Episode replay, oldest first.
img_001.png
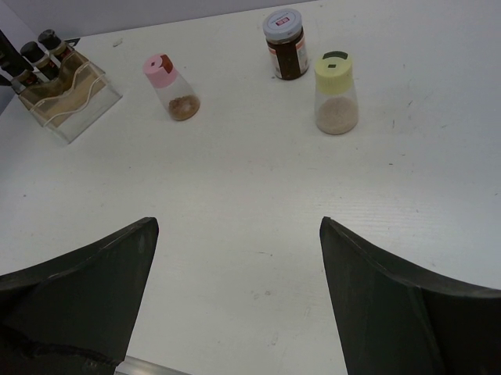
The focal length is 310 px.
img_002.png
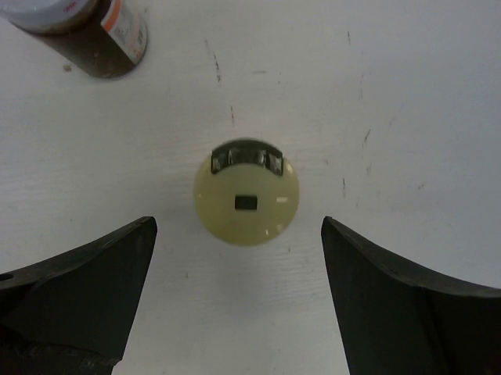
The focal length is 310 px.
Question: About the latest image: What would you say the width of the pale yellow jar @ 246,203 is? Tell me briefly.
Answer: The pale yellow jar @ 246,203 has a width of 0.045 m.

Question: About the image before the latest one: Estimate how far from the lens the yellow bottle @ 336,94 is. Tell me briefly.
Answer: Measured from the camera, the yellow bottle @ 336,94 is 0.394 m away.

